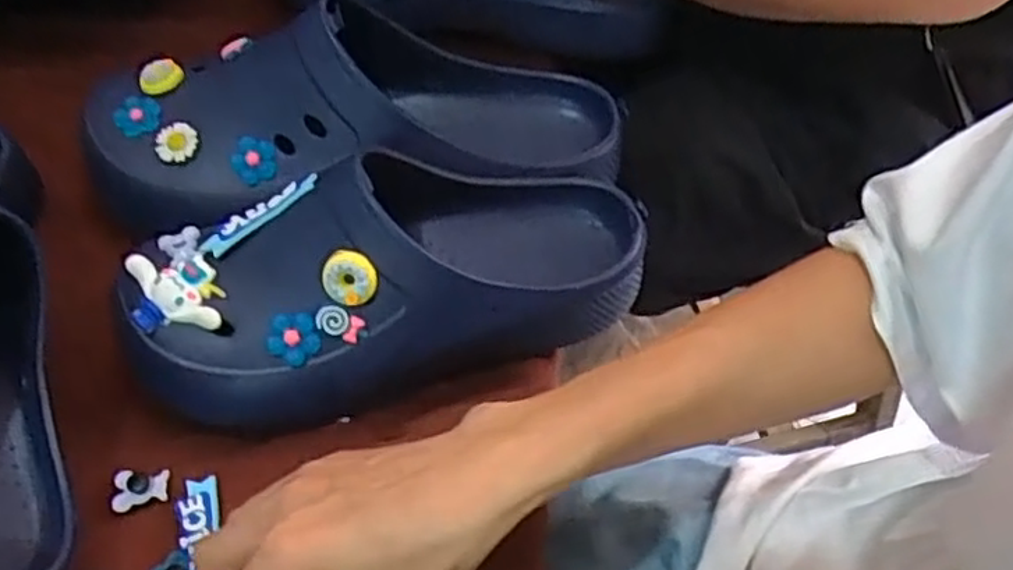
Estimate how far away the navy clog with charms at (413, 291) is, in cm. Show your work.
Edge pixels: (129, 361), (637, 205)
Physical span ≈ 25.9 cm
Apparent span = sqrt((637 - 129)^2 + (361 - 205)^2) = 531 px
Focal length ≈ 860 px
Distance from the camera = focal length * physical span / apparent span = 860 * 25.9 / 531 = 41.9 cm
